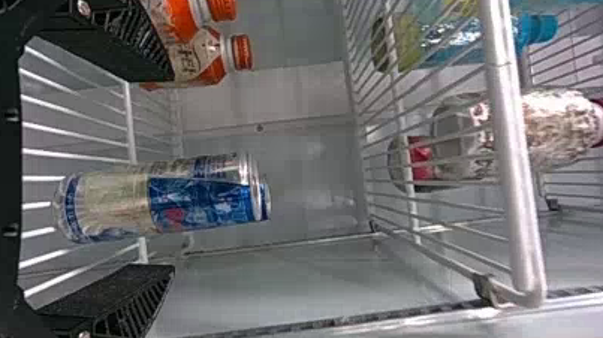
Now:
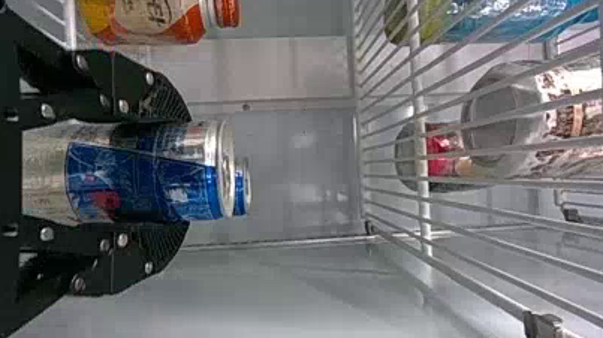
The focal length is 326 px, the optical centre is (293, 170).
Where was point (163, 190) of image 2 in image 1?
[214, 204]
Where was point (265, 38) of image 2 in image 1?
[274, 68]
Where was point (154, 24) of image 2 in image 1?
[187, 74]
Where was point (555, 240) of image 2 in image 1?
hidden
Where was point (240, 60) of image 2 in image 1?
[253, 89]
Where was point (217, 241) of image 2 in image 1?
[243, 245]
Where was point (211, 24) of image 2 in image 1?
[231, 69]
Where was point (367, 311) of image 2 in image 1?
[366, 287]
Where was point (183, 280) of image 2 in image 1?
[220, 275]
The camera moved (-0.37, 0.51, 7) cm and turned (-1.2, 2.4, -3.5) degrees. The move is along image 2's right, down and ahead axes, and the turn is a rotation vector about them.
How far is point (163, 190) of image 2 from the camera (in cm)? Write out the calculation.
Match in image 1: (214, 204)
Lens distortion: small
With the camera's turn undone = (214, 204) rotated by (1.2, -2.4, 3.5) degrees = (198, 192)
Shift in x = 198 - 163 = 35 px
Pixels from centre = 198 - 293 = -95 px
Depth = (focal length · move right - pixels from centre · move ahead) / shift = (326 · (-0.37) - (-95) · 7) / 35 = (-120.62 - (-665)) / 35 = 544.38 / 35 = 15.6 cm
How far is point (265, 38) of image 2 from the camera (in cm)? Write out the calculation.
Match in image 1: (274, 68)
Lens distortion: small
With the camera's turn undone = (274, 68) rotated by (1.2, -2.4, 3.5) degrees = (267, 59)
Shift in y = 59 - 38 = 21 px
Pixels from centre = 59 - 170 = -111 px
Depth = (focal length · move down - pixels from centre · move ahead) / shift = (326 · 0.51 - (-111) · 7) / 21 = (166.26 - (-777)) / 21 = 943.26 / 21 = 44.9 cm
